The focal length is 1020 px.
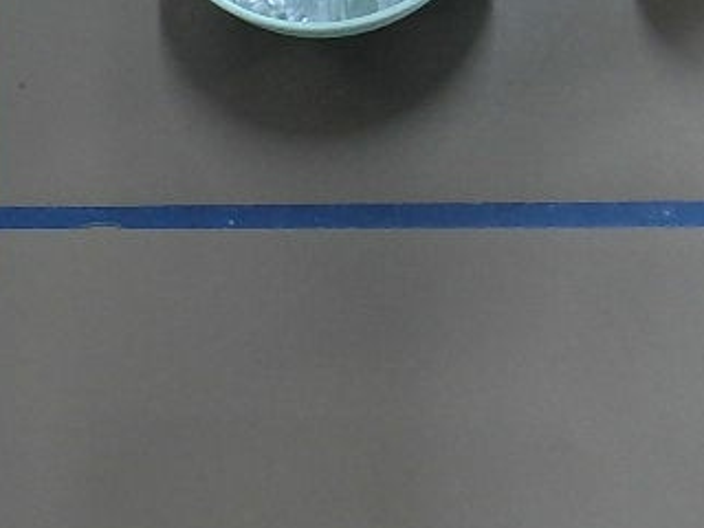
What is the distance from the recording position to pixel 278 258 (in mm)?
412

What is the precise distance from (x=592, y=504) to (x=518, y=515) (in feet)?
0.093

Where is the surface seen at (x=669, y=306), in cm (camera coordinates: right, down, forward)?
(12.1, 1.6, 40.0)

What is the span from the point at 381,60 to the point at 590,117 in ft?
0.280

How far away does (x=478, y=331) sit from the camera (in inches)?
15.90

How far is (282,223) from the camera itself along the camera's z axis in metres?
0.413

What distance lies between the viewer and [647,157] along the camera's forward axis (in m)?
0.405

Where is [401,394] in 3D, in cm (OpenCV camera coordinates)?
(1.9, 5.2, 40.3)

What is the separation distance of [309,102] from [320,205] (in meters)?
0.043

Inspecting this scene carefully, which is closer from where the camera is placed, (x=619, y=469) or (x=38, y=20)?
(x=619, y=469)

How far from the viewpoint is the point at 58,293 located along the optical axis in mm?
416

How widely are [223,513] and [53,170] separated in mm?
159

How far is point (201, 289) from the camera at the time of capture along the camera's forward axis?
1.354 ft

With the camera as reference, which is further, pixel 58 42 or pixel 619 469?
pixel 58 42

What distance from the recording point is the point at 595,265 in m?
0.403

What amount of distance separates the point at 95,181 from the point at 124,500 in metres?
0.133

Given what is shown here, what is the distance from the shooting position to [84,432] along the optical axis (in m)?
0.410

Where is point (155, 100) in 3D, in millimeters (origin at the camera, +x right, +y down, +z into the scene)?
(-82, -69, 421)

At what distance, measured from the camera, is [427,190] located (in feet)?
1.345

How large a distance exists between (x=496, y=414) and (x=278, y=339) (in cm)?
9.0
